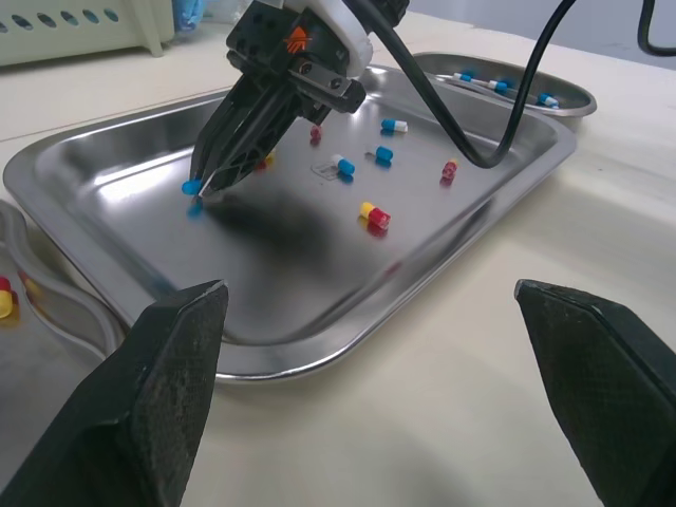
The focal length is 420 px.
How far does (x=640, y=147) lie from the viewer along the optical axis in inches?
13.36

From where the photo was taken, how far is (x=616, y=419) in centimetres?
6.7

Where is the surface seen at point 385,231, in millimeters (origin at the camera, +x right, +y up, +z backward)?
(23, 12, -222)

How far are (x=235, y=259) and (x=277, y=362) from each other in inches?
3.39

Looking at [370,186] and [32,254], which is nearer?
[32,254]

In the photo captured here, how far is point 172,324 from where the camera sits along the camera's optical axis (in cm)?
7.1

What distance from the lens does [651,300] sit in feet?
0.640

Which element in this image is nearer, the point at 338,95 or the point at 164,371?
the point at 164,371

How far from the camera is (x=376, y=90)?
0.385 m

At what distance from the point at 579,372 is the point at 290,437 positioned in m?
0.092

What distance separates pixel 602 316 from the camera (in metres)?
0.072

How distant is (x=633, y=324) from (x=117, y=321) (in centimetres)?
14.7

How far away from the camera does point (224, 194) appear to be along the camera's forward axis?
242 millimetres

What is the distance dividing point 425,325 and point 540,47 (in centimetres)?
19.3

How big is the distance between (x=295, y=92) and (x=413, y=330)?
13.2cm

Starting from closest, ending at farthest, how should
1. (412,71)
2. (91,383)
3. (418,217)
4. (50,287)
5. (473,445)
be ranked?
(91,383), (473,445), (50,287), (412,71), (418,217)

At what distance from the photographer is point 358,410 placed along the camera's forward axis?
14.4cm

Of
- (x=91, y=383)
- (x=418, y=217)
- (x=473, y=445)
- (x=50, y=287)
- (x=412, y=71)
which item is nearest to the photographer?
(x=91, y=383)

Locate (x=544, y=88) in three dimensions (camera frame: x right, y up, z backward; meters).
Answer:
(0.196, 0.159, -0.397)

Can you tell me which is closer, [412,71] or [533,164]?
[412,71]

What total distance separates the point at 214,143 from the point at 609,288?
213mm

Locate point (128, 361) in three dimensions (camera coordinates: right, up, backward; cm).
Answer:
(-3.3, -1.7, -6.3)

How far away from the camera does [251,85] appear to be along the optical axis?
214 millimetres
